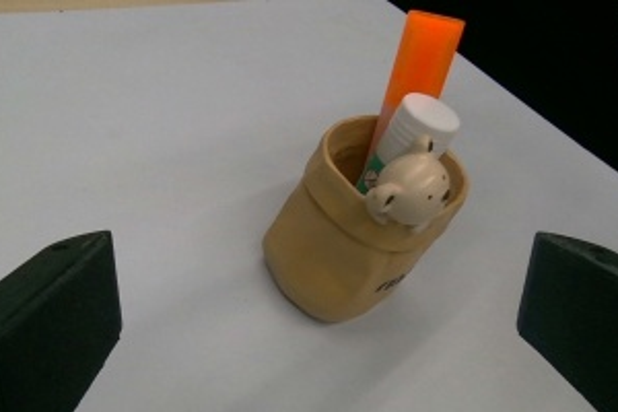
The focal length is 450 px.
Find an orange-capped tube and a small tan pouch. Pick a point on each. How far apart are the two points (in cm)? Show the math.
Orange-capped tube: at (431, 31), depth ~ 18.7 cm
Small tan pouch: at (340, 258), depth ~ 19.7 cm
Gap across the image ~ 10.2 cm
Depth gap = 19.7 - 18.7 = 1.0 cm
Total distance = sqrt(gap across the image**2 + depth gap**2) = sqrt(10.2**2 + 1.0**2) = 10.2 cm
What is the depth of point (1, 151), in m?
0.24
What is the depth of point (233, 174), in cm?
28.1
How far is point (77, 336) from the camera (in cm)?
7.7
